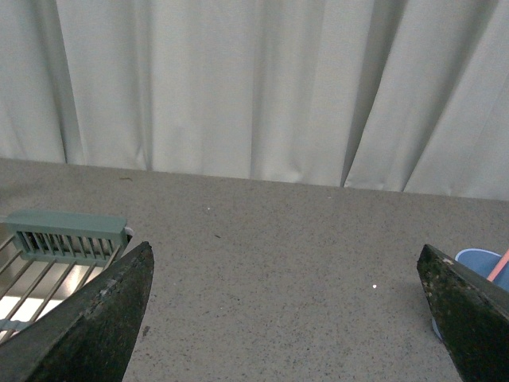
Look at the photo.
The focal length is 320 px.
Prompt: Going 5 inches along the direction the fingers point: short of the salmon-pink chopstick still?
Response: Yes.

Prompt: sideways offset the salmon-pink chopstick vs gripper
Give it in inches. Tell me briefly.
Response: For the salmon-pink chopstick: 10.5 inches to the right.

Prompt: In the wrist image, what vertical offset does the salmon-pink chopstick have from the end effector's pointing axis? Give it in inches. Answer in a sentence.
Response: I'd say 6.7 inches down.

